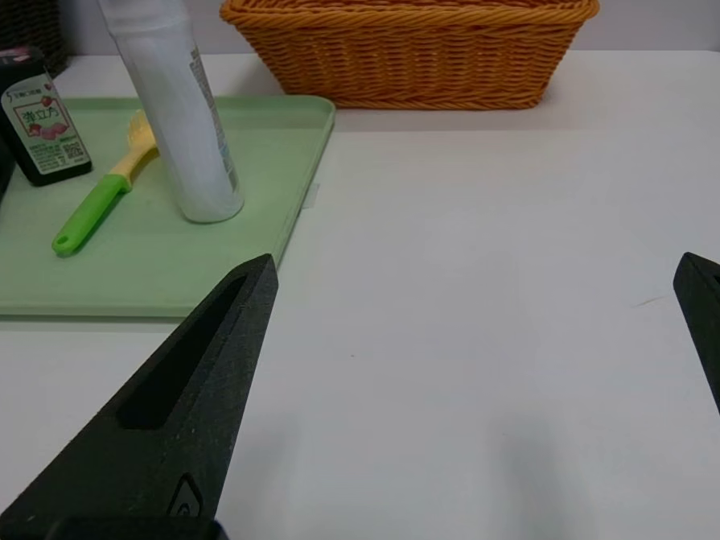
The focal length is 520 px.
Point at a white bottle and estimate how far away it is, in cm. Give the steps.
Position in the image: (169, 65)
Edge pixels: (146, 115), (210, 94)
Size in pixels = √((210 - 146)² + (115 - 94)²) = 67 px
True size ≈ 3.5 cm
Distance = focal length · true size / size in pixels = 520 · 3.5 / 67 = 27.2 cm
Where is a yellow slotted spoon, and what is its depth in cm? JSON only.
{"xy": [115, 183], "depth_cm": 34.4}
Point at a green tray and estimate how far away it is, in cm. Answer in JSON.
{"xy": [154, 258], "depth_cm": 30.2}
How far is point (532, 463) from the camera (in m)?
0.204
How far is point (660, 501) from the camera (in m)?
0.191
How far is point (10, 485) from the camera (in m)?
0.200
